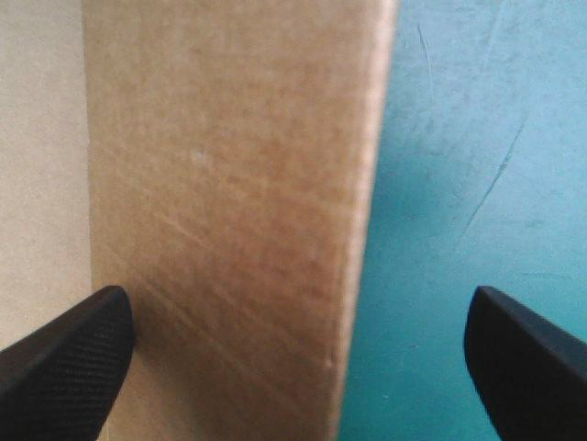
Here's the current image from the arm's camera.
Q: What's the lateral misalignment of the brown cardboard box at (235, 109) relative to the jaws, in inches? Digits only. Positive means right.
A: -0.5
Q: Where is the brown cardboard box at (235, 109) vertically relative to where my hand is pointing, in the wrist camera image, in inches? Digits only. Positive means down.
A: -2.3
Q: What is the depth value of the brown cardboard box at (235, 109), in inches? Digits only.
A: 3.4
